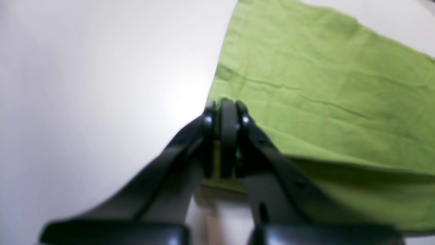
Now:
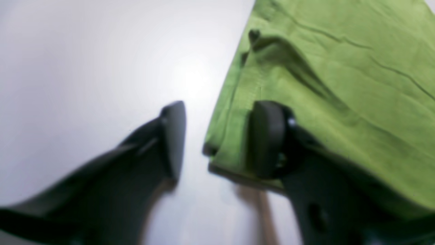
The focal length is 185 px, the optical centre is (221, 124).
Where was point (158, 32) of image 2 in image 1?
[154, 97]
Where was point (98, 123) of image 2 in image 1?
[120, 160]
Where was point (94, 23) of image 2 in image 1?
[114, 96]
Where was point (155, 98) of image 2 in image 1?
[155, 140]
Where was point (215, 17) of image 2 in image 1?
[191, 81]
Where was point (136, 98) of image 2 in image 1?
[143, 141]
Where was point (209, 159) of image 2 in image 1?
hidden
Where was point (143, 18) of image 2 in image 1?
[144, 88]
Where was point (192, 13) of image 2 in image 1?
[176, 81]
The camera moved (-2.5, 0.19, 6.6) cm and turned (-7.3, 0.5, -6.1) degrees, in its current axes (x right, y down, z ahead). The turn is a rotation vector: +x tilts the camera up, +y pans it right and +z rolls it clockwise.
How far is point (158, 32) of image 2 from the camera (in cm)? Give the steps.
Match in image 1: (154, 97)
Lens distortion: small
Without the rotation = (154, 97) rotated by (7.3, -0.5, 6.1) degrees = (155, 65)
Shift in y = 65 − 32 = 33 px
Pixels from centre = 65 − 124 = -59 px
Depth = (focal length × move down − pixels from centre × move ahead) / shift = (185 × 0.19 − (-59) × 6.6) / 33 = (35.15 − (-389.4)) / 33 = 424.55 / 33 = 12.9 cm
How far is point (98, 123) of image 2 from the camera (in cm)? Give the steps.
Match in image 1: (120, 160)
Lens distortion: small
Without the rotation = (120, 160) rotated by (7.3, -0.5, 6.1) degrees = (117, 125)
Shift in x = 117 − 98 = 19 px
Pixels from centre = 117 − 221 = -104 px
Depth = (focal length × move right − pixels from centre × move ahead) / shift = (185 × (-2.5) − (-104) × 6.6) / 19 = (-462.5 − (-686.4)) / 19 = 223.9 / 19 = 11.8 cm
